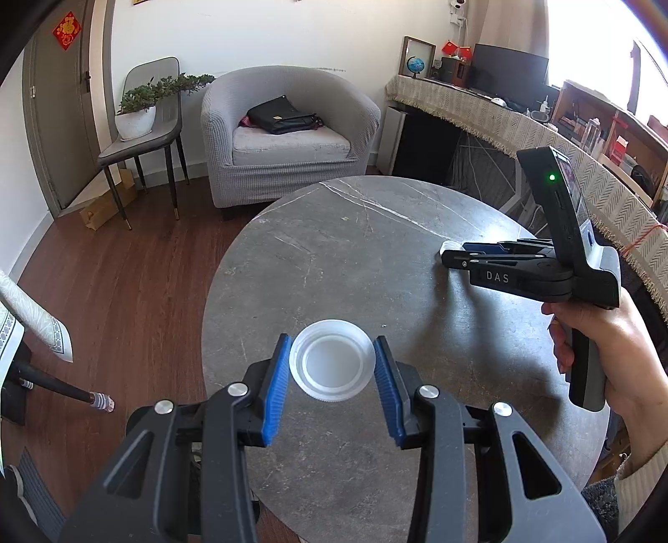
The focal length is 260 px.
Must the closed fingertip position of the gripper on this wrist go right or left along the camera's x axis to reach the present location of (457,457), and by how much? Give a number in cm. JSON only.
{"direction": "right", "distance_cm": 3.1}

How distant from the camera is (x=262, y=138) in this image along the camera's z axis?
911 mm

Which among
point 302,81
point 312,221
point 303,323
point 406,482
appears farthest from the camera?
point 302,81

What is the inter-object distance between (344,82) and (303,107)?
250 mm

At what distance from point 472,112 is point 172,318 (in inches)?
56.64

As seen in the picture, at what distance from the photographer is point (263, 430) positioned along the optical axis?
0.207 ft

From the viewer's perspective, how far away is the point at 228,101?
807 millimetres

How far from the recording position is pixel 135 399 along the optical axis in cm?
52.2

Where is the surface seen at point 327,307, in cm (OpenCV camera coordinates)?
(-0.3, 2.4, 19.8)

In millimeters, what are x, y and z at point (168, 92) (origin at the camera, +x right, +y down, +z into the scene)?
(-772, -869, 789)

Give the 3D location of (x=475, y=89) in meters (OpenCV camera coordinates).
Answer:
(0.925, -1.201, 1.120)

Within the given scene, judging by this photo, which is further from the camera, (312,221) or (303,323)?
(312,221)

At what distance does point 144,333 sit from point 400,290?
2.749 feet

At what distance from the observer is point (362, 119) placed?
2.895 ft

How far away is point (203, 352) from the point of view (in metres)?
0.158

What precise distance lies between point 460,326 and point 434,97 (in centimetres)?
133.3

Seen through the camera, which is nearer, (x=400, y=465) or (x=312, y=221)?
(x=400, y=465)

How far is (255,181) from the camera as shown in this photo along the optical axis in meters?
0.936

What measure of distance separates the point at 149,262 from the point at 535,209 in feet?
5.673

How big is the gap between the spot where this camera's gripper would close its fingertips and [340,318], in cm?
6.2

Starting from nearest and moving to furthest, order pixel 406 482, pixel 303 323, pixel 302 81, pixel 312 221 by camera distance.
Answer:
pixel 406 482 < pixel 303 323 < pixel 312 221 < pixel 302 81

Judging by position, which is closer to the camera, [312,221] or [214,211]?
[312,221]

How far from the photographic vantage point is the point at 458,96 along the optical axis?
867mm

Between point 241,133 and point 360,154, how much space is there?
53.0 cm

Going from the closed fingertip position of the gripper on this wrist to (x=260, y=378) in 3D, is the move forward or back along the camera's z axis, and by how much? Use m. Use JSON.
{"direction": "back", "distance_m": 0.045}

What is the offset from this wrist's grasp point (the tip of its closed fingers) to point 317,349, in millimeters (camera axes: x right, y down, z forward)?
(-6, 0, -11)

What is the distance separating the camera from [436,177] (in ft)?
5.192
